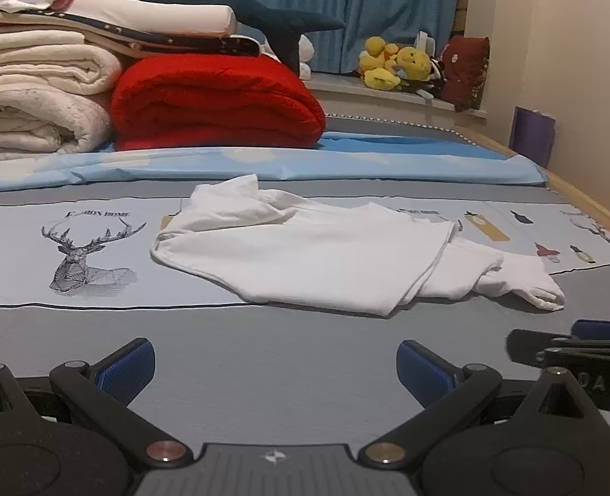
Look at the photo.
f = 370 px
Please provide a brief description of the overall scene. A rumpled white garment lies on a bed covered with a grey sheet that has a pale printed band. Folded bedding, including a bright red piece, is stacked at the back left, and yellow plush toys rest on a ledge beside a blue curtain. Parts of a black gripper with blue pads are visible in the foreground.
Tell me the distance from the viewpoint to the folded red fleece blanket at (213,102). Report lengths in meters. around 0.870 m
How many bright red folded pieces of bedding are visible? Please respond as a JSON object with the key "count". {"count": 1}
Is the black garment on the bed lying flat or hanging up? The garment is white; it is lying down.
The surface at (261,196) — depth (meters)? around 0.719 m
